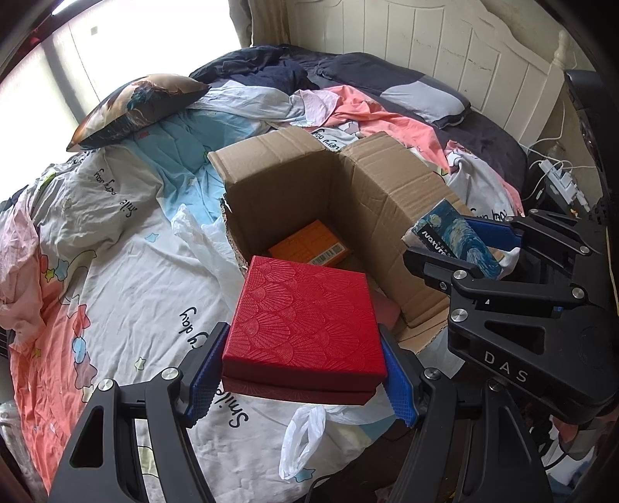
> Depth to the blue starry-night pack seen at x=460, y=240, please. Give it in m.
0.12 meters
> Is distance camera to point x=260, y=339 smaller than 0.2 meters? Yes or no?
yes
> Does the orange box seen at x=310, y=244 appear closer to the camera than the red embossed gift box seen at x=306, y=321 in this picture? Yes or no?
no
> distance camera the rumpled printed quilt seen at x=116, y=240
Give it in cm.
44 centimeters
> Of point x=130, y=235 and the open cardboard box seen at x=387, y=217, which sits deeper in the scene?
point x=130, y=235
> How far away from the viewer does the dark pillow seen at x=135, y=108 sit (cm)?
38 centimeters
